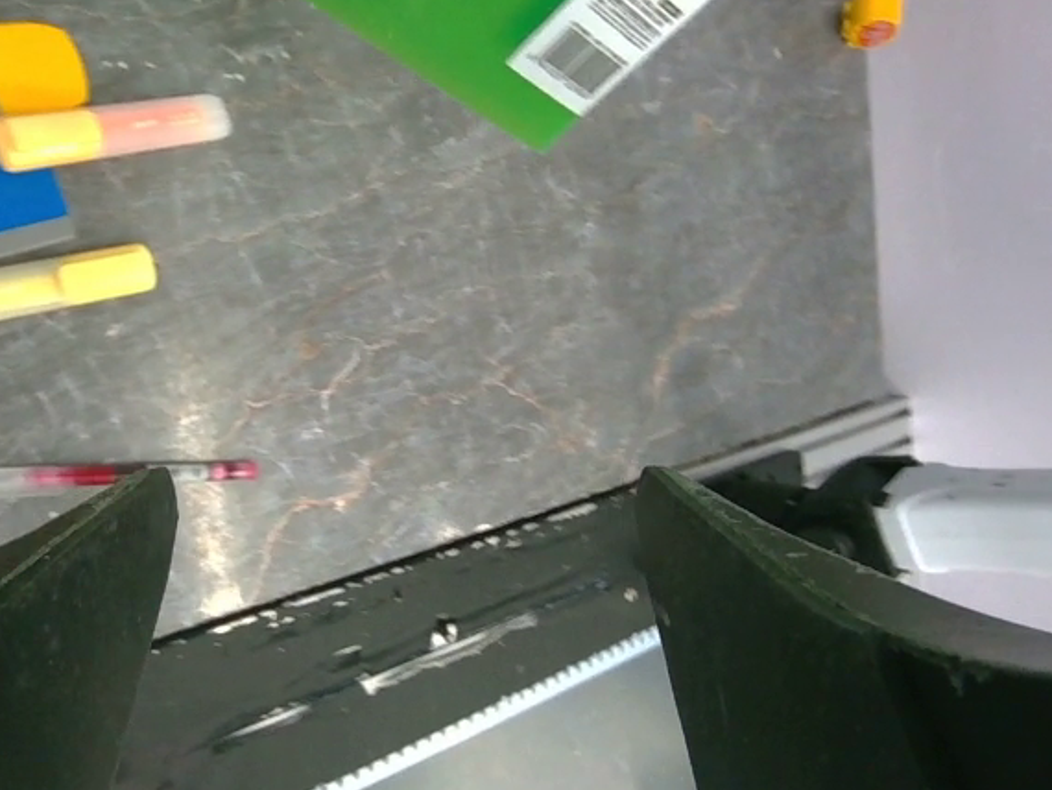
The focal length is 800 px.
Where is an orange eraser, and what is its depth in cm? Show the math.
Position in the image: (24, 67)
Edges: (10, 24), (27, 113)
Span in the image = √((27 − 10)² + (113 − 24)²) = 91 px
Physical span ≈ 3.9 cm
Depth = focal length × physical span ÷ span in the image = 800 × 3.9 ÷ 91 = 34.3 cm
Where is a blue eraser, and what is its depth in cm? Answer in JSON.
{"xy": [2, 194], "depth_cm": 34.8}
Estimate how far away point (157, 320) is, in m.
0.409
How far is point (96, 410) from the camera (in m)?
0.395
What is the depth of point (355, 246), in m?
0.469
